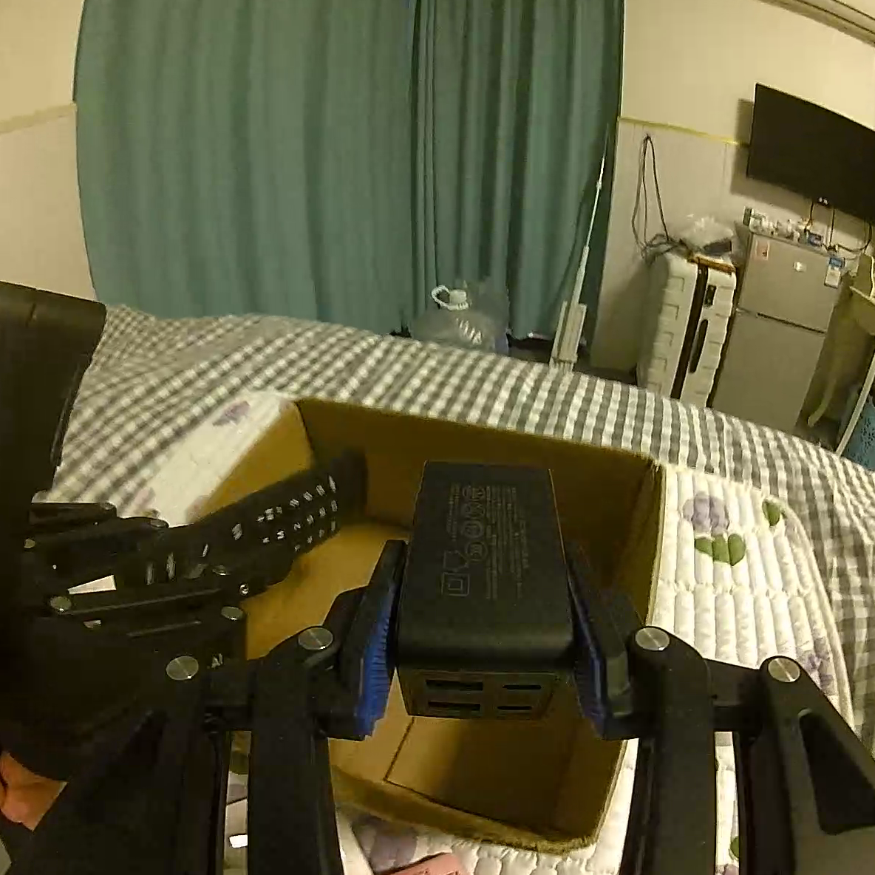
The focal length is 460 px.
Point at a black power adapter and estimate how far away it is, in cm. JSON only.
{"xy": [485, 619], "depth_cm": 8.6}
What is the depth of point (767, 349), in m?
1.479
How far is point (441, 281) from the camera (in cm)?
226.2
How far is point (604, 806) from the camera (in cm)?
11.2
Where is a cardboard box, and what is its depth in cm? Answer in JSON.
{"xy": [510, 782], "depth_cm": 19.7}
